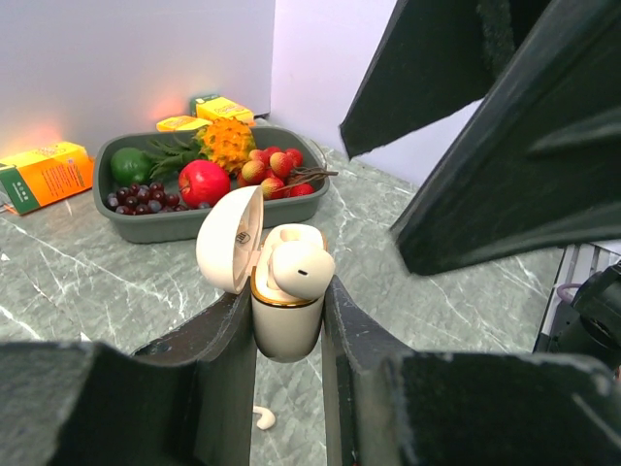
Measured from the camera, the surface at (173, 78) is 74 cm away.
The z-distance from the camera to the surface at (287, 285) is 10 cm.
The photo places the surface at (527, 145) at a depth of 7 cm.
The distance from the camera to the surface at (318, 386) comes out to 41 cm.
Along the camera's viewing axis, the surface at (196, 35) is 73 cm out.
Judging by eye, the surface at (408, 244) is 8 cm from the camera.
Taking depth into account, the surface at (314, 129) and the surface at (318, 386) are 65 cm apart.
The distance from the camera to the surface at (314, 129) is 91 cm.
